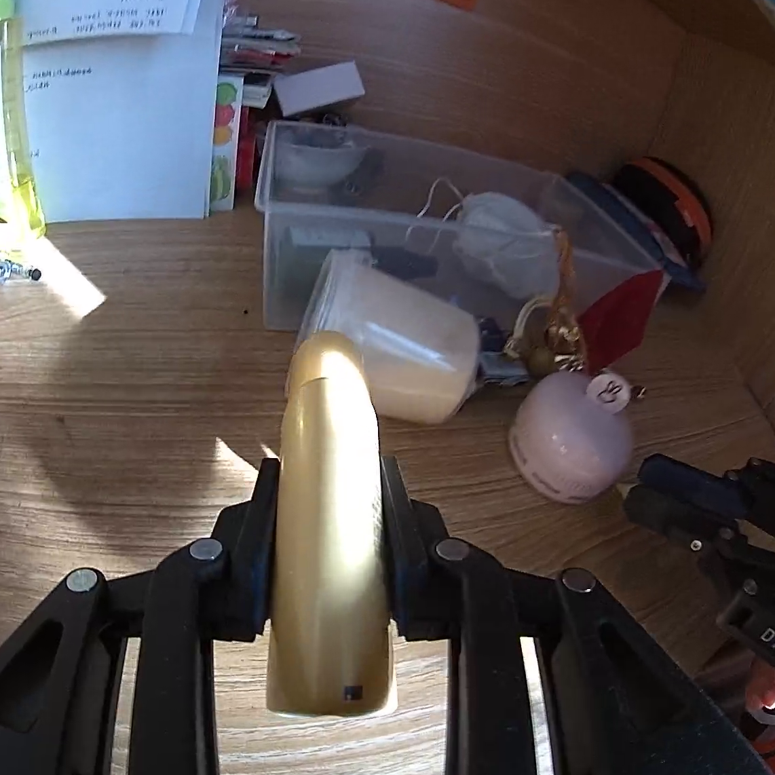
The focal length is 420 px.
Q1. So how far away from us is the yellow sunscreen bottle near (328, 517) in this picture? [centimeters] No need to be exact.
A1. The camera is 9 cm from the yellow sunscreen bottle near (328, 517).

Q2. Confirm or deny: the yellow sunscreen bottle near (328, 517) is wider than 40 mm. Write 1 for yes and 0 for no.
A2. 0

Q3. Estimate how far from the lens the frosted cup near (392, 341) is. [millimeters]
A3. Its depth is about 148 mm.

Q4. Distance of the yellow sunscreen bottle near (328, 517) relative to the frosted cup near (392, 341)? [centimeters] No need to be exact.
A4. That's roughly 8 cm.

